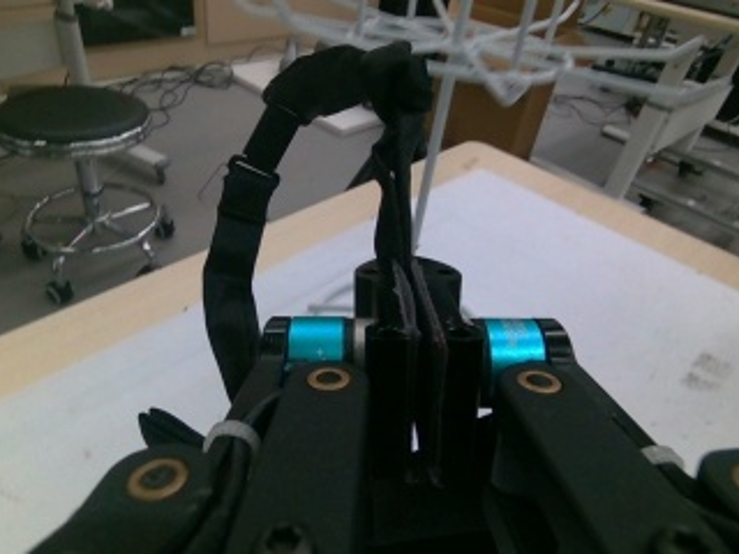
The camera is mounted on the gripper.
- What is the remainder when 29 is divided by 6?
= The remainder is 5, because 6 times 4 is 24.
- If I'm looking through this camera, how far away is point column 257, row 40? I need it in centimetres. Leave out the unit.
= 279.3
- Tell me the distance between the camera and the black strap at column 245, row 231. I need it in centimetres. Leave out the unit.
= 13.3
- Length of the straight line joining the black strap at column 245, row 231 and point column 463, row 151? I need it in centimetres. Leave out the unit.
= 59.1
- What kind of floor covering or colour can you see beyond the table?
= The floor beyond the table is a plain grey.
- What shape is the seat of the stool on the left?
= The seat of the stool is round.
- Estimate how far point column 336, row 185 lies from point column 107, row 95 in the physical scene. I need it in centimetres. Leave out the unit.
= 87.4
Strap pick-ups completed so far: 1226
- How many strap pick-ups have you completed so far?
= 1226 pick-ups.
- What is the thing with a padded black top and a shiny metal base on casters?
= A rolling stool.
